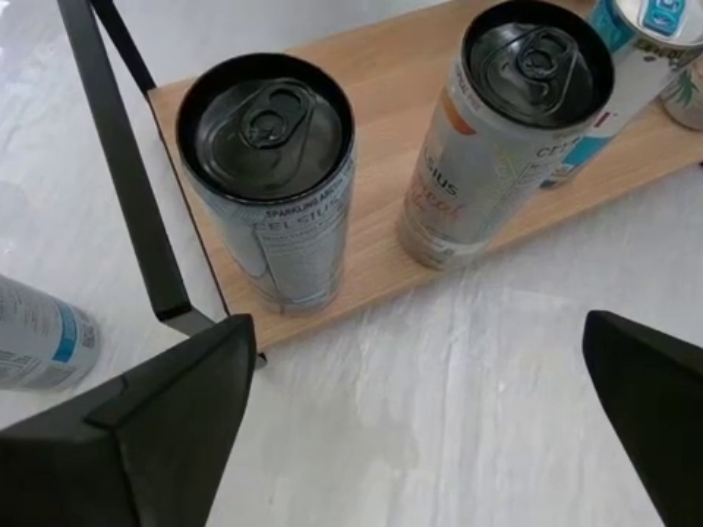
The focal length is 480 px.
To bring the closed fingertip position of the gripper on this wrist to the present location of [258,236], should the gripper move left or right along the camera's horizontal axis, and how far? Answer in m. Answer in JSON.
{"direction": "left", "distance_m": 0.047}

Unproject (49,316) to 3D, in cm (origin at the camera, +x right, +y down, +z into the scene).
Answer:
(-16.3, 2.9, 26.4)

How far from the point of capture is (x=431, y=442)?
307mm

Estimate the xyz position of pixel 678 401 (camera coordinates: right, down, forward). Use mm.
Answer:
(56, 24, 78)

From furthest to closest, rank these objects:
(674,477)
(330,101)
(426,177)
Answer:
(426,177) → (330,101) → (674,477)

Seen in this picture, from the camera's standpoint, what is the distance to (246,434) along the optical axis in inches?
12.02

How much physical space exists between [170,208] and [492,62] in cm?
26.6

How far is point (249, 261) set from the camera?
0.632 feet

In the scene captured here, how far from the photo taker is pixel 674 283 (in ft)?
1.150

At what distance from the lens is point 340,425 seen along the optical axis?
1.015ft

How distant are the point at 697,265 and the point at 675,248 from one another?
21 mm

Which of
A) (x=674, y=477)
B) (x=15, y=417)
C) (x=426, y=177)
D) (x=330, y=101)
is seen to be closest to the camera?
(x=674, y=477)

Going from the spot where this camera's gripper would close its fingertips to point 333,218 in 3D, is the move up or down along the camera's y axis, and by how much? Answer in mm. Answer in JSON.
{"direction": "up", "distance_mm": 34}

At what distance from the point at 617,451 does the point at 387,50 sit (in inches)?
12.77

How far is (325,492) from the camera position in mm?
296

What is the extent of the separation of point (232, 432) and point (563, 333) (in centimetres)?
29.9

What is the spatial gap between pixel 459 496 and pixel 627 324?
24.2cm

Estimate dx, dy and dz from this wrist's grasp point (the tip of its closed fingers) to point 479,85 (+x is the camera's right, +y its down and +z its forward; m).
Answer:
(0.027, -0.079, 0.051)

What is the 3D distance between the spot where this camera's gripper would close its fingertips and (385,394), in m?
0.219

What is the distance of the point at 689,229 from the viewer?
0.366 metres

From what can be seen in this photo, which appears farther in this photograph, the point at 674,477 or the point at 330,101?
the point at 330,101

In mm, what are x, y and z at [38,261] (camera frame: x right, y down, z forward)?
(-216, -2, 337)

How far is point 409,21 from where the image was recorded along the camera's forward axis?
0.357 meters

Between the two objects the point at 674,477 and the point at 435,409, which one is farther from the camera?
the point at 435,409

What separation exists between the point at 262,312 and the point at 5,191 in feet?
0.731

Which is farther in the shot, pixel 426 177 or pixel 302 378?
pixel 302 378

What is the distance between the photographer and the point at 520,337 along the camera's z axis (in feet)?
1.090
